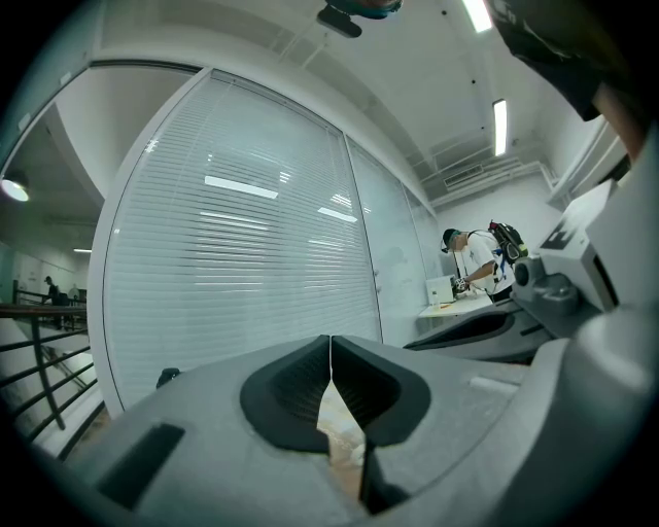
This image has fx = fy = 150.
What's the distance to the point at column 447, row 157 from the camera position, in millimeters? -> 2481 mm.
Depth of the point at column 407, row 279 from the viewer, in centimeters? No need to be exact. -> 123 cm.
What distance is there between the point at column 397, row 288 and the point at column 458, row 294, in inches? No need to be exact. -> 38 in.
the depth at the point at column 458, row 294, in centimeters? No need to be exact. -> 139 cm.
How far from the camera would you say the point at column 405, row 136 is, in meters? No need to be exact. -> 2.15 m.
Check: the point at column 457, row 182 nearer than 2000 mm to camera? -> No.
